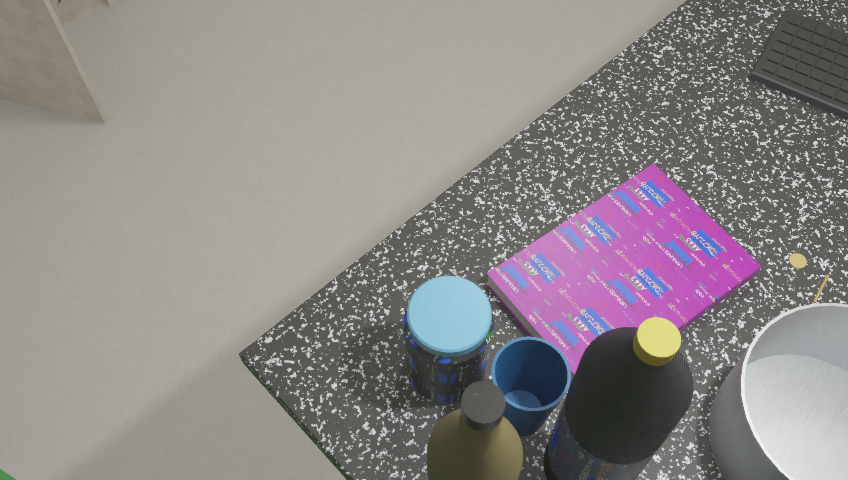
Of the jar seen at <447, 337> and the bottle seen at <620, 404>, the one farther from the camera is the jar.
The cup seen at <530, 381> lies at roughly 89cm from the camera.
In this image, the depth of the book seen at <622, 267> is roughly 96cm.
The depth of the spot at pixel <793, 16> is 116cm.
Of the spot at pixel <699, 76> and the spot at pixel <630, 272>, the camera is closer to the spot at pixel <630, 272>.
